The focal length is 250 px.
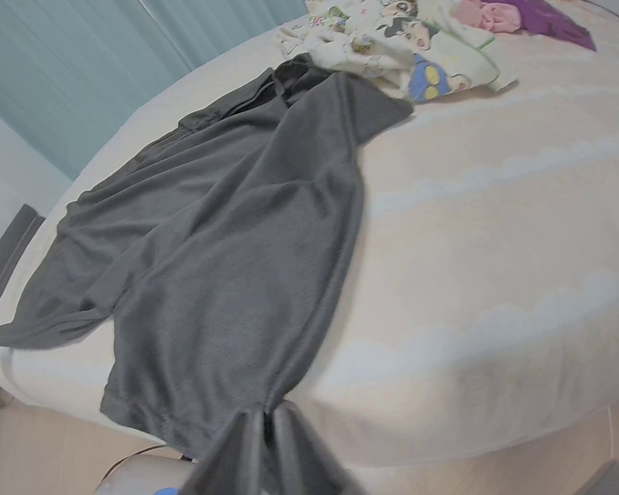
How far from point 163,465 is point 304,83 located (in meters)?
0.52

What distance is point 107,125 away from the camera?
4.661 ft

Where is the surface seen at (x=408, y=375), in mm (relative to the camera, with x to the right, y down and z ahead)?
(39, 47, 86)

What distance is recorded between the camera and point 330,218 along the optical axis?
125mm

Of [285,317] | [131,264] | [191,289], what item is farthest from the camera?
[131,264]

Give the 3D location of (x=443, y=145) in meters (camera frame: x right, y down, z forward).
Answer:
(0.086, -0.064, 0.147)

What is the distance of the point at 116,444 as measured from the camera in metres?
0.39

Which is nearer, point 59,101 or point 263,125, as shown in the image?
point 263,125

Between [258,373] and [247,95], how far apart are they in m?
0.31

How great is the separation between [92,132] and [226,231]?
226.4 cm

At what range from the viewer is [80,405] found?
4.91 inches

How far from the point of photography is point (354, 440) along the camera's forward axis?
8.6 centimetres

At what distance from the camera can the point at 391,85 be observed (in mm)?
219

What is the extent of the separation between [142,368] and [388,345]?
0.12 m

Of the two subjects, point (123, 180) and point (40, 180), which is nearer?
point (123, 180)

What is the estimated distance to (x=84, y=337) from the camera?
0.474ft

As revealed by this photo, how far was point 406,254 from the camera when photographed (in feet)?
0.36

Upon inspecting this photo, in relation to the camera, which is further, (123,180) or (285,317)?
(123,180)

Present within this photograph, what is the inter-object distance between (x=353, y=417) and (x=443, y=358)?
42 millimetres

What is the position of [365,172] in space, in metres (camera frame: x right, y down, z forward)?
(0.035, -0.046, 0.153)

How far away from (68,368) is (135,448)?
0.50 m

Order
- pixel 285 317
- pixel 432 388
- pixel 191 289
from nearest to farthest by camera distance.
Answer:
pixel 432 388, pixel 285 317, pixel 191 289

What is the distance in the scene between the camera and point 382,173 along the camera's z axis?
0.15 m
